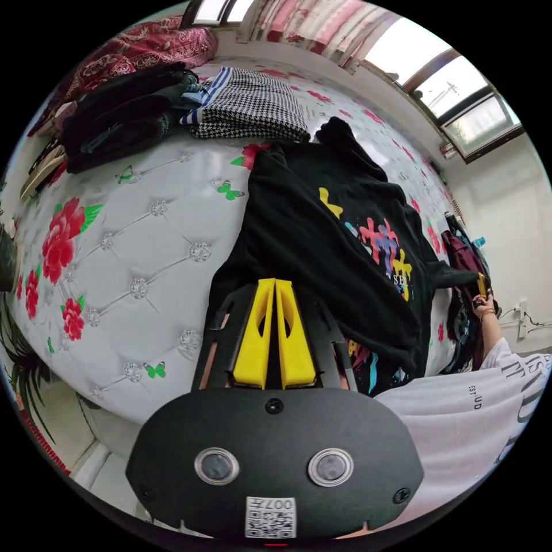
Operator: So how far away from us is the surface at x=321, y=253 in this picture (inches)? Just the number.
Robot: 9.9
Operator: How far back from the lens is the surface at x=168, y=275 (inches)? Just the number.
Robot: 8.2
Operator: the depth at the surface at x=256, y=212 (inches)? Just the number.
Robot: 9.2
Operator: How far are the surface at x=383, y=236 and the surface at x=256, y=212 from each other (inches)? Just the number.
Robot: 12.3
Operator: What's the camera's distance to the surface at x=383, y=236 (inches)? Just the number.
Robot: 13.4
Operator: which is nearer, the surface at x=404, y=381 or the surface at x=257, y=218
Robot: surface at x=257, y=218
